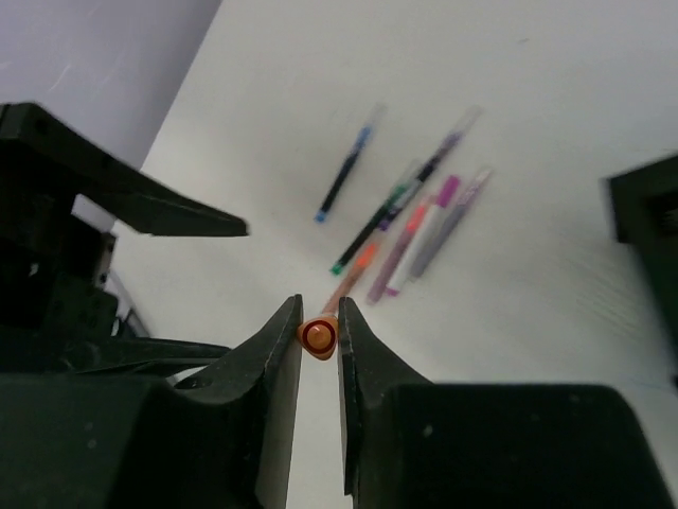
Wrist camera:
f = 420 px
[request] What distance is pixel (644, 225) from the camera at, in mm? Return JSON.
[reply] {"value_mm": 182}
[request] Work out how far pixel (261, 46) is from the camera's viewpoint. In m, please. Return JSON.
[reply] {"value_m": 0.578}
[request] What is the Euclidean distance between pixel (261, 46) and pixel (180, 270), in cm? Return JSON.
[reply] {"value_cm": 33.7}
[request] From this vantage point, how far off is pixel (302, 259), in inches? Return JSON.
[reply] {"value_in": 18.3}
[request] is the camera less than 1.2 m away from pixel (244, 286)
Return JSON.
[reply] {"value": true}
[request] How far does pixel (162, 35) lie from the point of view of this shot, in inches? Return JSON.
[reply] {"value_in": 26.2}
